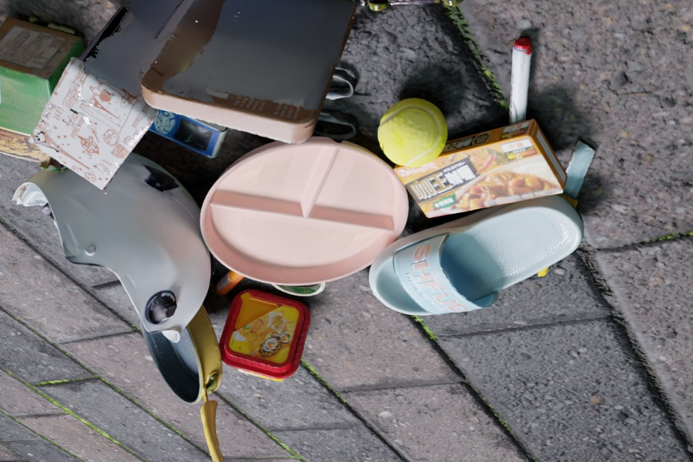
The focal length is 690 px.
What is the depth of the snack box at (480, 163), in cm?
67.8
